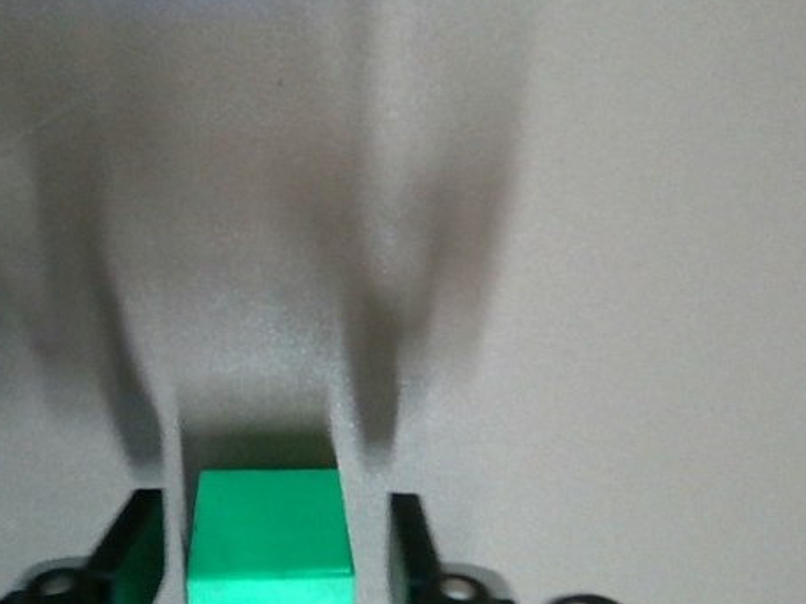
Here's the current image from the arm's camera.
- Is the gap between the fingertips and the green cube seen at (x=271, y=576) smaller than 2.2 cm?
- No
